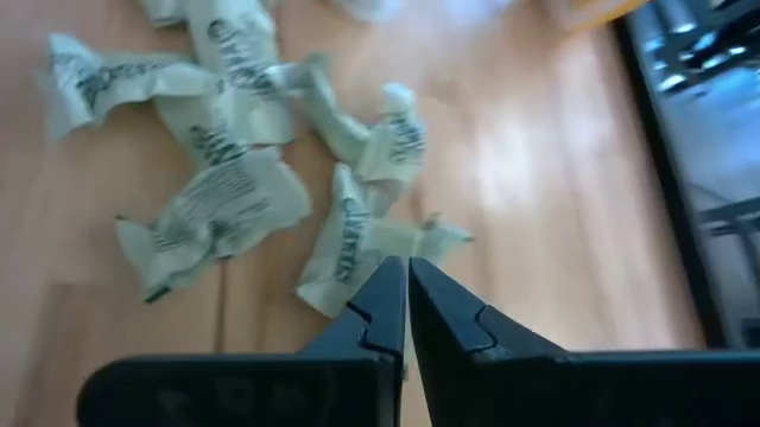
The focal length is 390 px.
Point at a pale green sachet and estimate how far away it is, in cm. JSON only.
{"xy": [244, 201], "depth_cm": 12.2}
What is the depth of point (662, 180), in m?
0.341
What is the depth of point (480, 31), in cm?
26.3
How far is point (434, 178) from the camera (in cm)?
19.4
